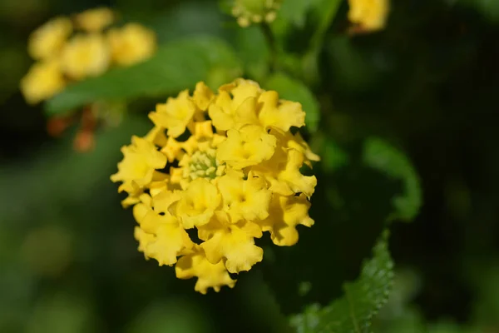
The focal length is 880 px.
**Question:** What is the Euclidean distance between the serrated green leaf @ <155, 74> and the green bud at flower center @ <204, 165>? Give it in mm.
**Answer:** 31

